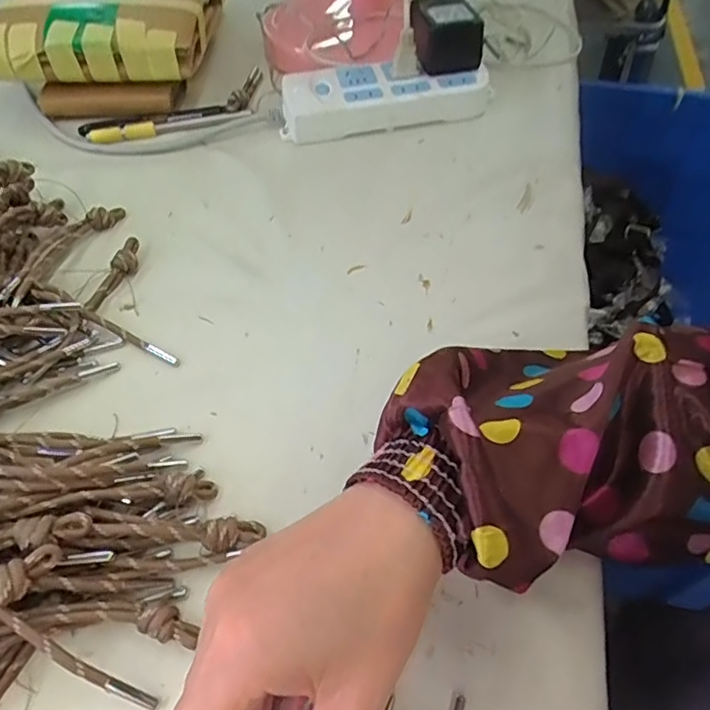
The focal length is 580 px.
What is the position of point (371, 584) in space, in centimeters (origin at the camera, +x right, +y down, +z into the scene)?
(0.6, 7.6, 19.4)

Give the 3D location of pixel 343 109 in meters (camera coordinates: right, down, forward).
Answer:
(-0.010, -0.217, 0.515)

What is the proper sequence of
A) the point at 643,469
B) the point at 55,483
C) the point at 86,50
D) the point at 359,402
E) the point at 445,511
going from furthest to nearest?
the point at 86,50, the point at 359,402, the point at 55,483, the point at 643,469, the point at 445,511

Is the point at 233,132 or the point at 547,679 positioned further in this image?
the point at 233,132

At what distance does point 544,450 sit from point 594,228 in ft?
3.39

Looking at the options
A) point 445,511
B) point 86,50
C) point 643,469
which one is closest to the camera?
point 445,511

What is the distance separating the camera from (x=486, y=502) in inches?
7.97

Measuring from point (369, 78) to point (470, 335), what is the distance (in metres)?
0.30

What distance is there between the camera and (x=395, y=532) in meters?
0.20

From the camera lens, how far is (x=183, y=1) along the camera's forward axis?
54.1 centimetres

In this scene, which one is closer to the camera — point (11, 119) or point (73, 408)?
point (73, 408)

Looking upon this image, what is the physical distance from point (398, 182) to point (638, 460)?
1.023ft

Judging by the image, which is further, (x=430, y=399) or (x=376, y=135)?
(x=376, y=135)

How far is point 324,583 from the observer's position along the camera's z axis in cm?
19.2

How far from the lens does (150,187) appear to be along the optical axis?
19.10 inches

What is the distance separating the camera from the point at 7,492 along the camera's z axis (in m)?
0.28

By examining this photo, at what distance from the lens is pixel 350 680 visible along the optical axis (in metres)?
0.19

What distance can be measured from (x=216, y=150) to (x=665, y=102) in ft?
3.19

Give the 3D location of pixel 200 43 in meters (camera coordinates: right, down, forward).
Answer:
(-0.147, -0.295, 0.553)

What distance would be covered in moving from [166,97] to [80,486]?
1.278 ft

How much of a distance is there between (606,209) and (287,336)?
0.96 metres

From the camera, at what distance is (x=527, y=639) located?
0.882ft

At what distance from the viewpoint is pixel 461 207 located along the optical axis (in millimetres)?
450
